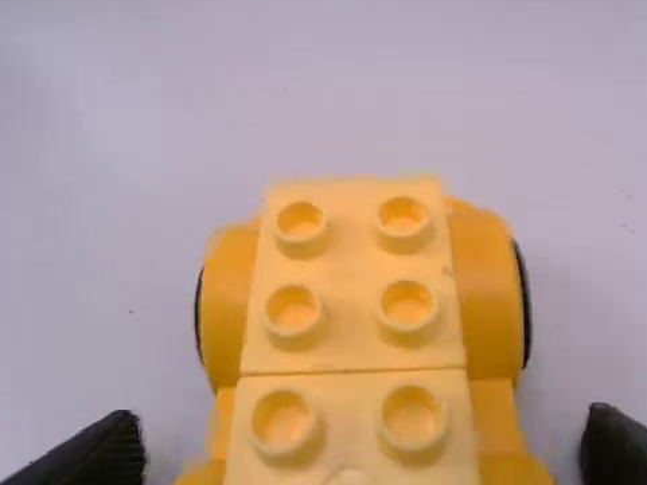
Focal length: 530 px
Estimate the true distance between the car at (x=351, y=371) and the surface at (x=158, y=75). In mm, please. Roughly 158mm in a straight line.
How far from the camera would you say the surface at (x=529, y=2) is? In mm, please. The depth is 190mm.
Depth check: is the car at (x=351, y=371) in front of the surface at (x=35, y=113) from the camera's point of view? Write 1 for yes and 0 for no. 1
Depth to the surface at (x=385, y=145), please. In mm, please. About 155mm.
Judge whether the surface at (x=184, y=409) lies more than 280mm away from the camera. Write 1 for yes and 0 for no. 0
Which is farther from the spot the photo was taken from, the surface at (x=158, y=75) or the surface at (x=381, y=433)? The surface at (x=158, y=75) is farther.
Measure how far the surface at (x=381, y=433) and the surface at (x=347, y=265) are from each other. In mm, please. It's about 28mm.
